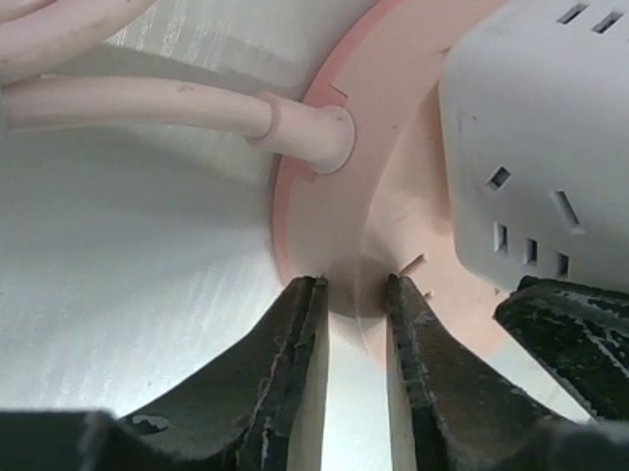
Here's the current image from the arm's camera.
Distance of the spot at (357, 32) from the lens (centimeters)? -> 15 cm.
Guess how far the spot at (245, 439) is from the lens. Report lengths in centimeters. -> 7 cm.
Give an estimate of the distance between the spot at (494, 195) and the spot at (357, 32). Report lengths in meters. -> 0.05 m.
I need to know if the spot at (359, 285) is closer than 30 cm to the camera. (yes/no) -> Yes.
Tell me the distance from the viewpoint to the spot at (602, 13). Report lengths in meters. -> 0.12 m.
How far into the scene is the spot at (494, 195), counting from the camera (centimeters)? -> 13 cm.
